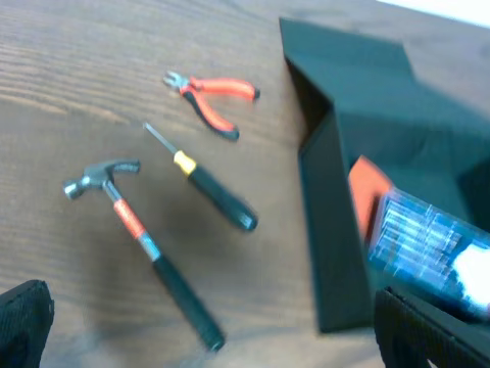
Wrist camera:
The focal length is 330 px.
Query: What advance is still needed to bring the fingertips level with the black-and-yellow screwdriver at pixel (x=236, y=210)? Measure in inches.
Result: 7.1 in.
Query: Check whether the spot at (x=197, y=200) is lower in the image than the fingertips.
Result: No.
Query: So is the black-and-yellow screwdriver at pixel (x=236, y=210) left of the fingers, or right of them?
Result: Right.
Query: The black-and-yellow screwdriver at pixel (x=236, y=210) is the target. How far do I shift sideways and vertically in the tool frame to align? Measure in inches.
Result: 0.7 in right, 2.9 in down.
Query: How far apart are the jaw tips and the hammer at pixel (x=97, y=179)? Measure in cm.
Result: 21.5 cm.
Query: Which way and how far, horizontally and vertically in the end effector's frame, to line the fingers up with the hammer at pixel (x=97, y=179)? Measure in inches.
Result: 3.9 in left, 1.9 in down.
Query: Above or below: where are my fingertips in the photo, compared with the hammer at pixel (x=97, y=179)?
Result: Below.
